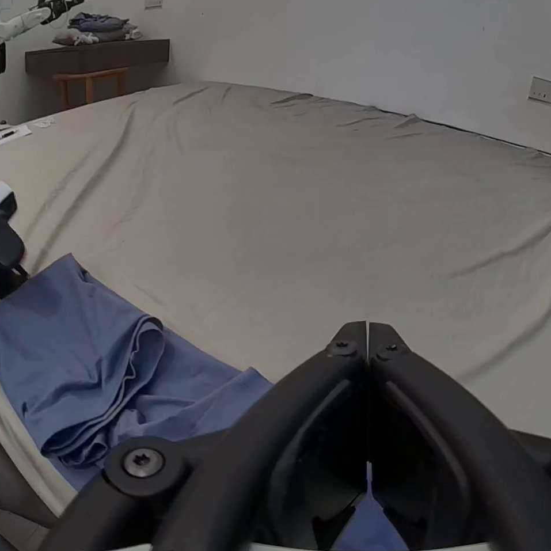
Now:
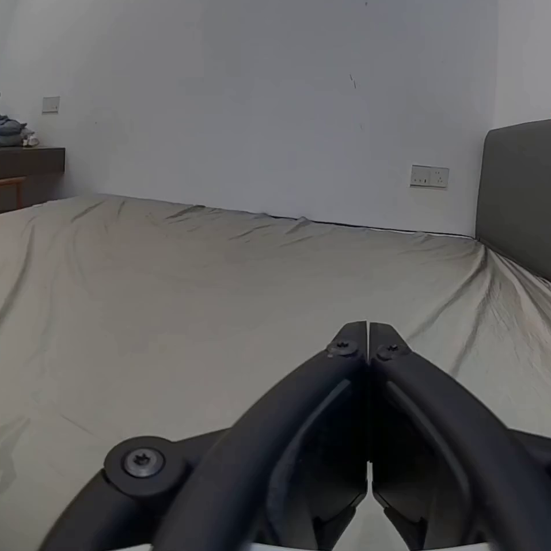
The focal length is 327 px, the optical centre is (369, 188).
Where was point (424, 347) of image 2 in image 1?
[532, 262]
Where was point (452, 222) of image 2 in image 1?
out of view
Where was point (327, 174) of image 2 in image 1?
[442, 74]
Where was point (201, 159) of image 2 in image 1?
[311, 49]
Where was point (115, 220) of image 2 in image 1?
[219, 103]
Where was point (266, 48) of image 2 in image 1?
out of view
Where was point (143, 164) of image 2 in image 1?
[250, 53]
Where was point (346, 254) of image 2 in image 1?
[456, 155]
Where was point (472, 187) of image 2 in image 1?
out of view
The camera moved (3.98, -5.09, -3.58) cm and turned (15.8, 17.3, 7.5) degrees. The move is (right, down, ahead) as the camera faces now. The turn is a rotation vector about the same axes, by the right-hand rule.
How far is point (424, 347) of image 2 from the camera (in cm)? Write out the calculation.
In image 1: (532, 262)
Lens distortion: too large to triangulate
Depth ≈ 52.4 cm
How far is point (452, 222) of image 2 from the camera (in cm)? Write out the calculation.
In image 1: out of view, so can't triangulate
Depth ≈ 152.0 cm
